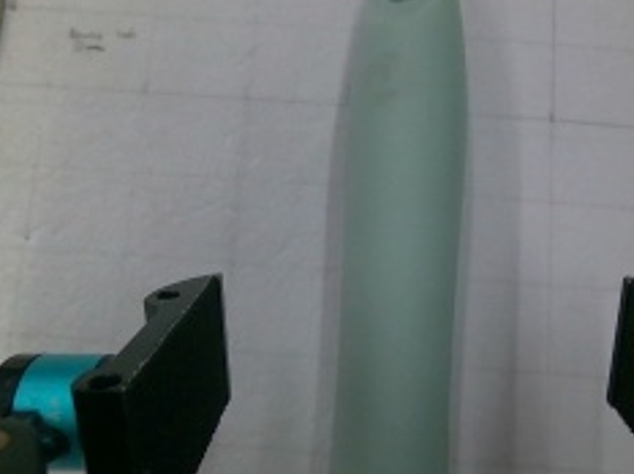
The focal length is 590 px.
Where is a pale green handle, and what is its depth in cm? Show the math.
Position in the image: (406, 61)
Opposite edges: (344, 240), (458, 246)
Size in pixels = √((458 - 344)² + (246 - 240)²) = 114 px
Physical size ≈ 2.2 cm
Distance from the camera = focal length × physical size / size in pixels = 590 × 2.2 / 114 = 11.4 cm
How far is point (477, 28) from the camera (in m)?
0.142
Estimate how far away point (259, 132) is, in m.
0.137
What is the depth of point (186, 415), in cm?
8.3
